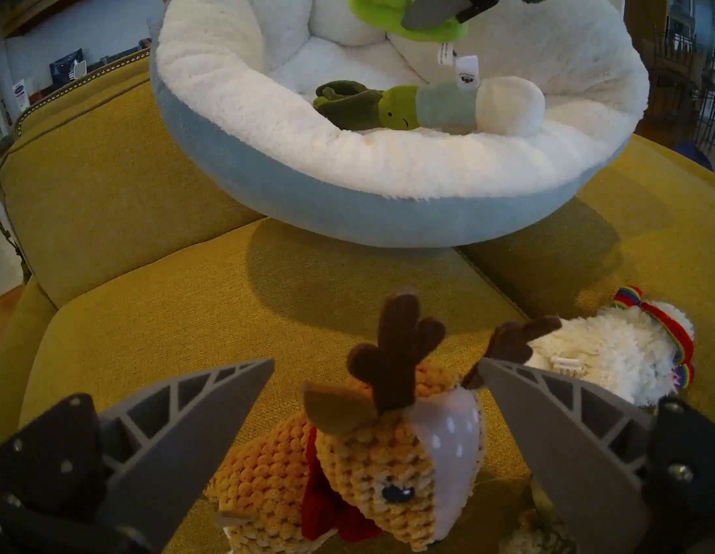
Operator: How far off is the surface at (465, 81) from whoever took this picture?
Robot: About 9.7 in.
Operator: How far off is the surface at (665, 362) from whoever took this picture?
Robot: About 7.5 in.
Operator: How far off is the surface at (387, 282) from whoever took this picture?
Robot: About 12.4 in.
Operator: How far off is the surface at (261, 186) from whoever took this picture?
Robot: About 9.0 in.
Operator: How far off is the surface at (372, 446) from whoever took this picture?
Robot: About 4.0 in.
